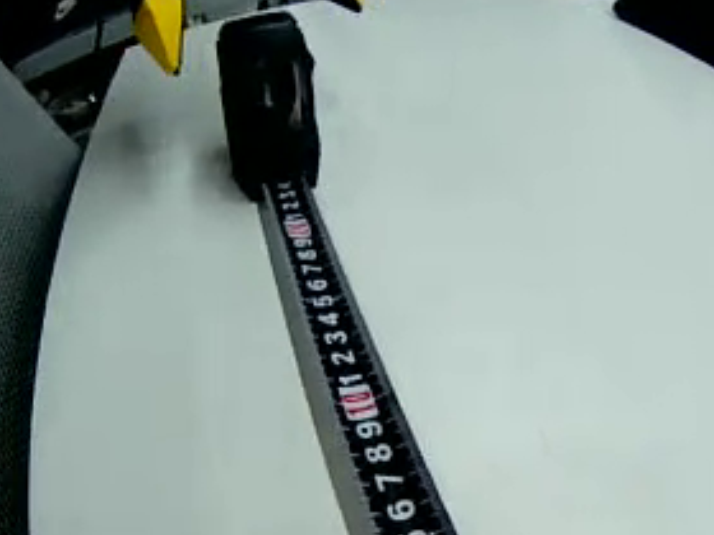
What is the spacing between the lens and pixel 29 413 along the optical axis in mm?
226

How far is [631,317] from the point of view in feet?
0.663

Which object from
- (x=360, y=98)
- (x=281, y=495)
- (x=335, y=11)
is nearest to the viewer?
(x=281, y=495)

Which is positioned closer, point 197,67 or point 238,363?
point 238,363

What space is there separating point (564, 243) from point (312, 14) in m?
0.450

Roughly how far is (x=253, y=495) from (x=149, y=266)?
135mm

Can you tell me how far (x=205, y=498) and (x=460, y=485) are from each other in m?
0.082

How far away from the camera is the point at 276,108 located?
0.818 feet

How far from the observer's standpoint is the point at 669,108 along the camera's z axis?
36.6 cm

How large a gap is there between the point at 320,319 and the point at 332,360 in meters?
0.020

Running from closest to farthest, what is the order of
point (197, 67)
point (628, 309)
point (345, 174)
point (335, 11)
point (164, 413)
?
point (164, 413) → point (628, 309) → point (345, 174) → point (197, 67) → point (335, 11)

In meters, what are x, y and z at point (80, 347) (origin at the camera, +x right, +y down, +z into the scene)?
(-0.122, 0.028, 0.214)

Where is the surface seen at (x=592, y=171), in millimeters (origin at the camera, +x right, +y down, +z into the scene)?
(130, -60, 285)

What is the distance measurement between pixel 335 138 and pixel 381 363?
0.588ft

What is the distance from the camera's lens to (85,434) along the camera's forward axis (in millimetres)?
181

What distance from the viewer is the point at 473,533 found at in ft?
0.466

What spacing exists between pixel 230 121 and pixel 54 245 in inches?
5.77

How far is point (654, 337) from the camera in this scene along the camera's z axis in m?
0.193

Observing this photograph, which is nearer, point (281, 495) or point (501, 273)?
point (281, 495)

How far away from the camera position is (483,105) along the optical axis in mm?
349

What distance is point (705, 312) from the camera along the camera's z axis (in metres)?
0.203

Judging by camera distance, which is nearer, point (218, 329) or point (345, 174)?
point (218, 329)

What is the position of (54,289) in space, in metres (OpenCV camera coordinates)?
(-0.154, 0.002, 0.248)
